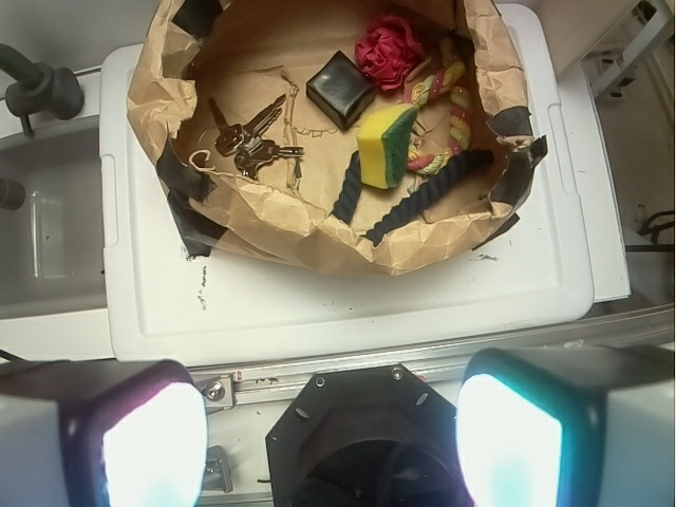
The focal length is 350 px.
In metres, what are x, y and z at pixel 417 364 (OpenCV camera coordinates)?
(0.077, 0.085, 0.277)

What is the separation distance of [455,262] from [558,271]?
87 millimetres

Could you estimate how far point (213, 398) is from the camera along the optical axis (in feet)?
0.916

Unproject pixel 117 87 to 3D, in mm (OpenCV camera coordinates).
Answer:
(-190, -160, 310)

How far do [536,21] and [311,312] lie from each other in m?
0.336

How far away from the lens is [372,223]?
28.9 cm

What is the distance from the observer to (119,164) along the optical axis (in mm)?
304

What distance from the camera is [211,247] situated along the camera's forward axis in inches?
11.54

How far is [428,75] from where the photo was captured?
0.289 m

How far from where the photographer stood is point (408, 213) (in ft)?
0.914

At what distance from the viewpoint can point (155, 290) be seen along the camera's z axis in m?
0.293

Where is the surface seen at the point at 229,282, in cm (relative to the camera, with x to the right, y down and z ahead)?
(-7.6, 2.0, 29.0)

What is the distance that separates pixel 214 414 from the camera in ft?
0.922

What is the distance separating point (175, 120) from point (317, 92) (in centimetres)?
12.9

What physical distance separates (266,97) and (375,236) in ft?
0.506

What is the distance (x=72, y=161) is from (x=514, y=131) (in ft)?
1.206

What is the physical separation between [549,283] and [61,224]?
1.428 feet

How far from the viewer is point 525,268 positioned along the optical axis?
0.280 m
